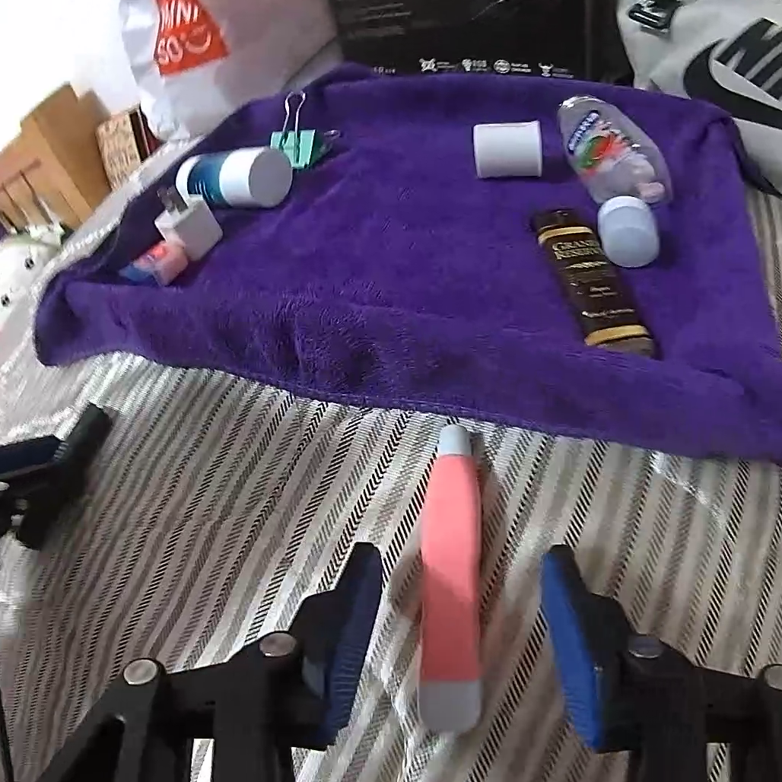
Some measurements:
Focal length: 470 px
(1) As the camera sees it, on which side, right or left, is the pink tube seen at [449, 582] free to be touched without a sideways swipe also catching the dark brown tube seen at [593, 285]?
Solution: Left
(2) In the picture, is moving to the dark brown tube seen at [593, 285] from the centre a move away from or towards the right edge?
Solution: Towards
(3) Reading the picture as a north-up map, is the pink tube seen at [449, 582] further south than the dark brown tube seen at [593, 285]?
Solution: Yes
